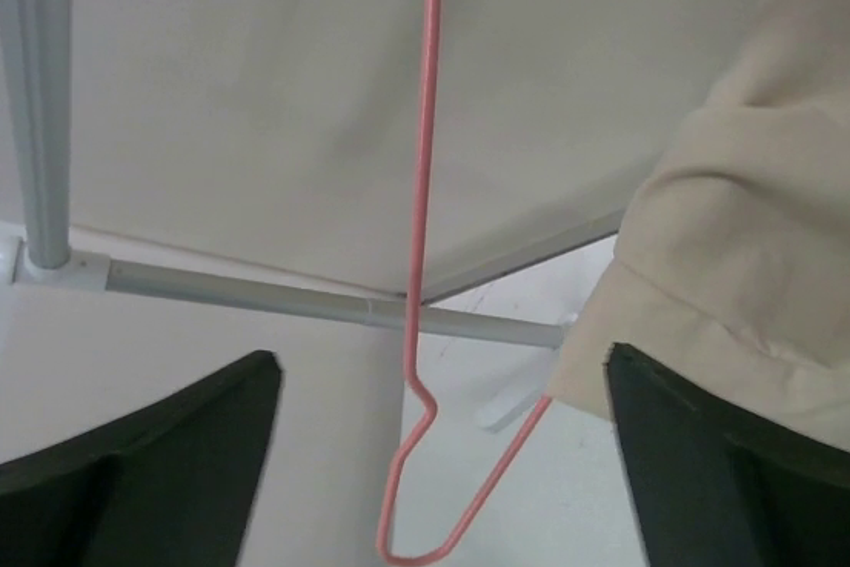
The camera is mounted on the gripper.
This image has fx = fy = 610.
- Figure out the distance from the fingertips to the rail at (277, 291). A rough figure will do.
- roughly 33 centimeters
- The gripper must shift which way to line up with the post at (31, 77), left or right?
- It's left for the post at (31, 77).
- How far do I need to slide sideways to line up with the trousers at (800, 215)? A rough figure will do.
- It's 12 centimeters right.
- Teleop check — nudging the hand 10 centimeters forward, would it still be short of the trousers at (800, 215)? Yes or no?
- No.
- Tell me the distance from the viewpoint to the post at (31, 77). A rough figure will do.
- It's about 21 centimeters away.
